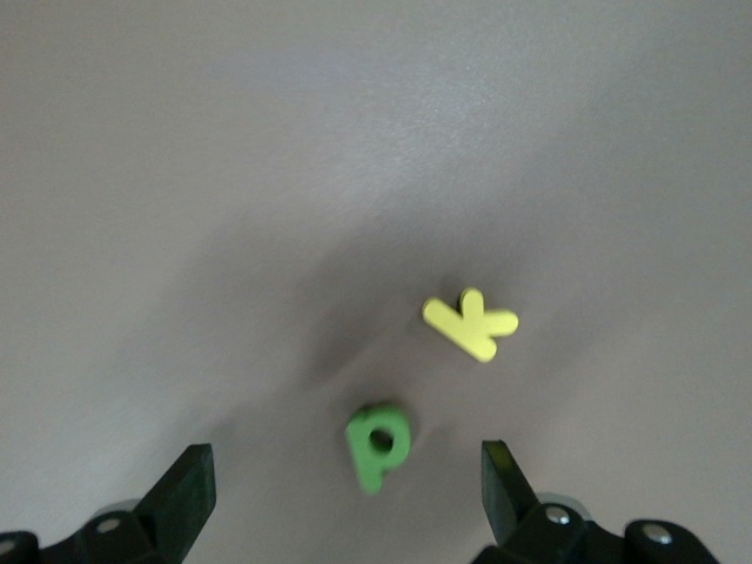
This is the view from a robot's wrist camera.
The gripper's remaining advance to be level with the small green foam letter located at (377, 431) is 0.026m.
